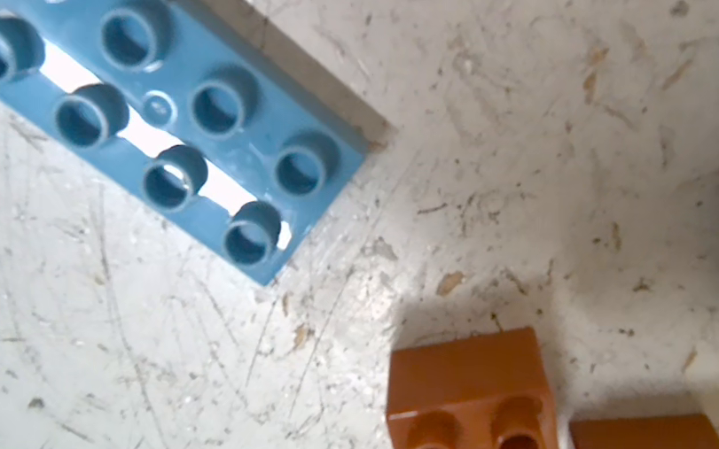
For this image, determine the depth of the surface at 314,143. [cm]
10.5

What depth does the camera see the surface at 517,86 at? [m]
0.109

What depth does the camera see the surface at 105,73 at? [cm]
10.3

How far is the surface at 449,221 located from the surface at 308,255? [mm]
30

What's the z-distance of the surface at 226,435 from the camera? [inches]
5.7

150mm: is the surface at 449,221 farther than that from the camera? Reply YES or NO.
NO

